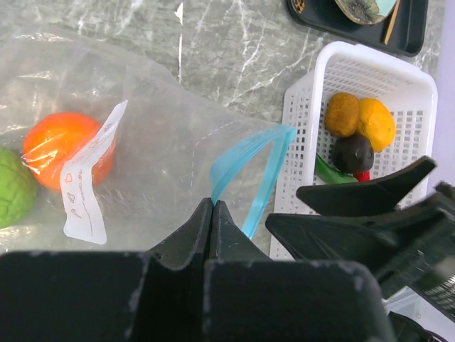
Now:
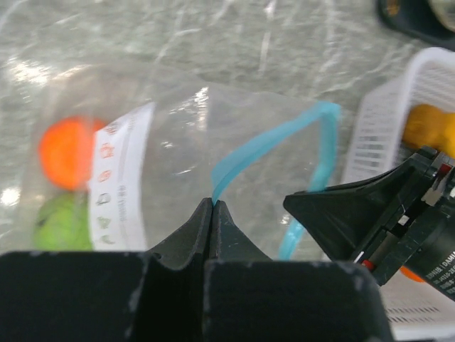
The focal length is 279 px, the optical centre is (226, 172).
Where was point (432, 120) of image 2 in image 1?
[349, 107]
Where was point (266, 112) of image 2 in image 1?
[192, 118]
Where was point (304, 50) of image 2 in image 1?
[222, 52]
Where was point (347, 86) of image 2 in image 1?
[269, 83]
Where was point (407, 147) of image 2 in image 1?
[331, 135]
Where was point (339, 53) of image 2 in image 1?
[257, 51]
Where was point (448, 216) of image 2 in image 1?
moved
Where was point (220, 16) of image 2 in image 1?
[127, 23]
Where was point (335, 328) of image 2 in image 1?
on the gripper
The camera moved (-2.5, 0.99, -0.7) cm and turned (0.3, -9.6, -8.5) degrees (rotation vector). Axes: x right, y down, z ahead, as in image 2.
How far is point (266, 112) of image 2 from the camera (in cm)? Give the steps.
Match in image 1: (192, 118)
Lens distortion: small
Without the rotation = (192, 118) rotated by (-0.3, 9.6, 8.5) degrees = (247, 119)
Parallax in x = 247 - 266 = -19 px
Pixels from centre = 247 - 226 = 21 px
Depth = (focal length * move right - pixels from centre * move ahead) / parallax = (279 * (-2.5) - 21 * (-0.7)) / (-19) = (-697.5 - (-14.7)) / (-19) = -682.8 / (-19) = 35.9 cm
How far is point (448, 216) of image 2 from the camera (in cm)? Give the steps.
Match in image 1: it moved, so can't triangulate
Estimated depth ~ 16.5 cm
